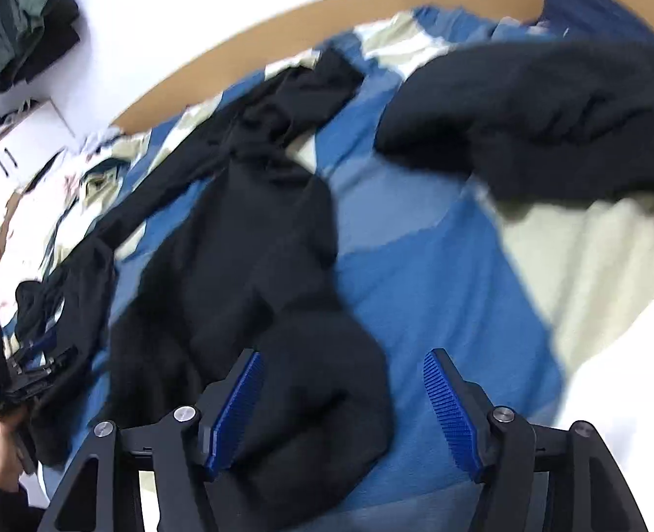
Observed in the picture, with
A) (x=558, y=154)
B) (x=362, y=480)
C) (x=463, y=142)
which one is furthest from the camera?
(x=463, y=142)

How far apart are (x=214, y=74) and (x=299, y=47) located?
341 millimetres

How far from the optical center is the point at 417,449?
4.74 inches

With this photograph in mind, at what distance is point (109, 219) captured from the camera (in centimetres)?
47.3

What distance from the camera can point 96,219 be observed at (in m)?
0.629

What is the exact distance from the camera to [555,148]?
0.525ft

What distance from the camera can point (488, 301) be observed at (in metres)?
0.157

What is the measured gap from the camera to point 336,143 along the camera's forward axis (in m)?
0.359

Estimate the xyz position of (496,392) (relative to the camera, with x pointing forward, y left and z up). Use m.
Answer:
(0.123, -0.083, -0.062)

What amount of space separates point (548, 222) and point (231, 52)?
113.3cm

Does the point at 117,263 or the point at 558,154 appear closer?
the point at 558,154

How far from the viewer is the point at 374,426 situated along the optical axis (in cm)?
13.1

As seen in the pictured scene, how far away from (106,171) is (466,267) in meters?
1.090

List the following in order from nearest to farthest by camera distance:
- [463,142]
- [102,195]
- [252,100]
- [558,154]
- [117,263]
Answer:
1. [558,154]
2. [463,142]
3. [117,263]
4. [252,100]
5. [102,195]

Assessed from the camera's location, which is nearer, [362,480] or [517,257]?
[362,480]

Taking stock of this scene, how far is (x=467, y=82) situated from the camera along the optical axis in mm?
192

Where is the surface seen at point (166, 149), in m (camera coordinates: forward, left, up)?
(0.730, 0.462, 0.335)

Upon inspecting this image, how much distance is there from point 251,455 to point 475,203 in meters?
0.227

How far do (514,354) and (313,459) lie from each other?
4.58 inches

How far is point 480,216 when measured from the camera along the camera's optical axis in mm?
198

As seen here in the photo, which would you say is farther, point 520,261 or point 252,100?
point 252,100

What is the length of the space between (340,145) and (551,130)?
0.248 m

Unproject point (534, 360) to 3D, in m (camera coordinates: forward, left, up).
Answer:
(0.123, -0.106, -0.048)
